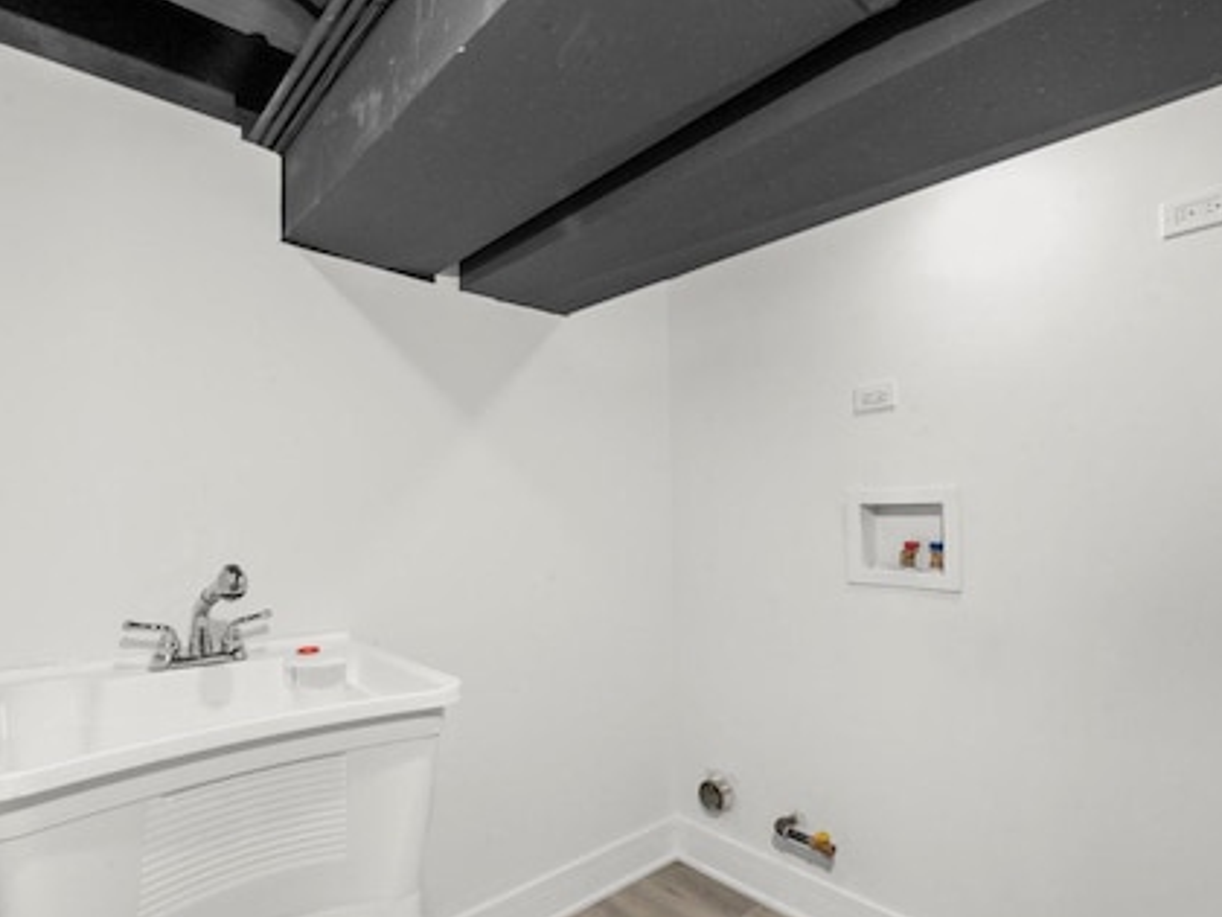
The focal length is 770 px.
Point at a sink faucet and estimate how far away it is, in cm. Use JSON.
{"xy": [205, 627], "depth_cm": 97.2}
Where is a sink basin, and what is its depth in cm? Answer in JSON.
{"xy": [170, 714], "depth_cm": 91.4}
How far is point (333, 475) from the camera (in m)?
1.132
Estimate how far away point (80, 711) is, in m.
0.871
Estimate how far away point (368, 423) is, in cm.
116.5
